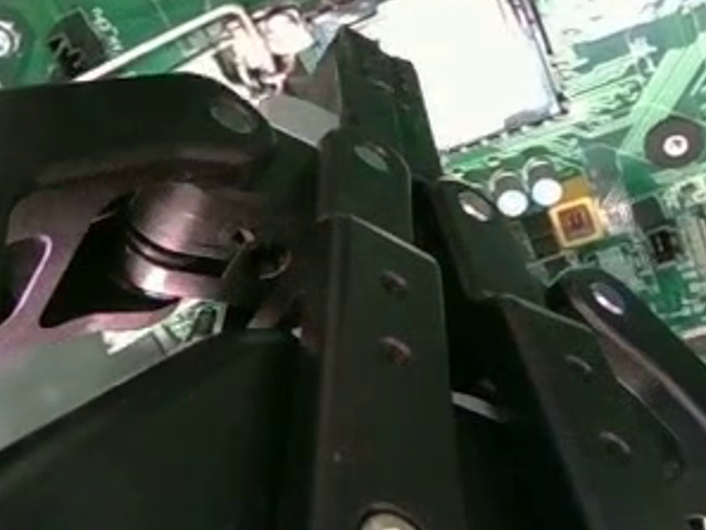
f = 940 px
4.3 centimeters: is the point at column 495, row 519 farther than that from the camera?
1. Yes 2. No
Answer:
1. Yes
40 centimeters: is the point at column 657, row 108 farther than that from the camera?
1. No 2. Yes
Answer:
1. No
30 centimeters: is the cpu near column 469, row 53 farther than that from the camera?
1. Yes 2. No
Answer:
2. No
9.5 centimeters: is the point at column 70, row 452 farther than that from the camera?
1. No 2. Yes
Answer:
1. No
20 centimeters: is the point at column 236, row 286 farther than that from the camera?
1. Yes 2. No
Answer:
2. No
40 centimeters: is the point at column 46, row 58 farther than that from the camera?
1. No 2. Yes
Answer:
1. No
